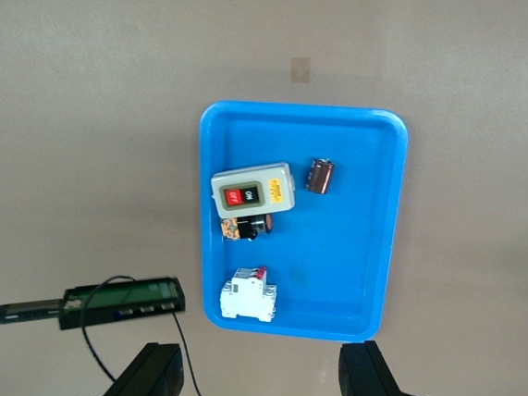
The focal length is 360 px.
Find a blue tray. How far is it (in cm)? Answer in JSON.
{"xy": [325, 253], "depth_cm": 52.7}
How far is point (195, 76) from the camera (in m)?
0.469
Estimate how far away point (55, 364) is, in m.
0.656
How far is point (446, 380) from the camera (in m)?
0.574
